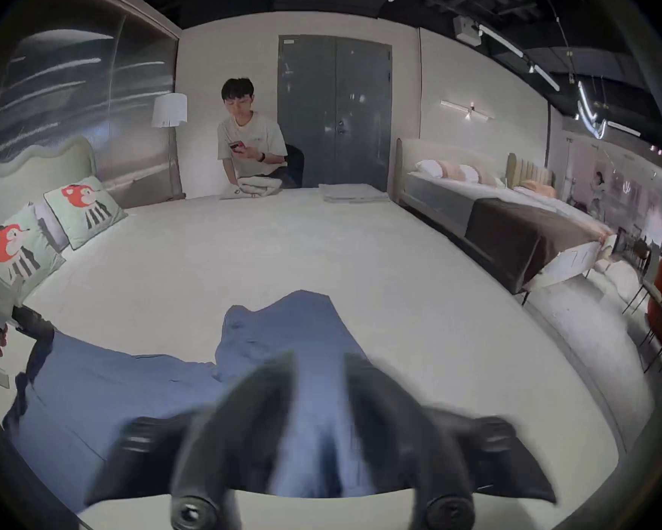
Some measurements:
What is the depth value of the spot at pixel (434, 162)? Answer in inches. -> 87.0 in
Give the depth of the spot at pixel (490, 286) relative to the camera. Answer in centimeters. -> 37.2 cm
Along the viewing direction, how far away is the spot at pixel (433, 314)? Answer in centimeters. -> 31.1 cm
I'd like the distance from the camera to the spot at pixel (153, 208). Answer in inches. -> 34.7 in
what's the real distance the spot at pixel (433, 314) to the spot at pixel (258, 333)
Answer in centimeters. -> 26.0 cm
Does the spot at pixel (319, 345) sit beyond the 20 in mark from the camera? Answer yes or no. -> No
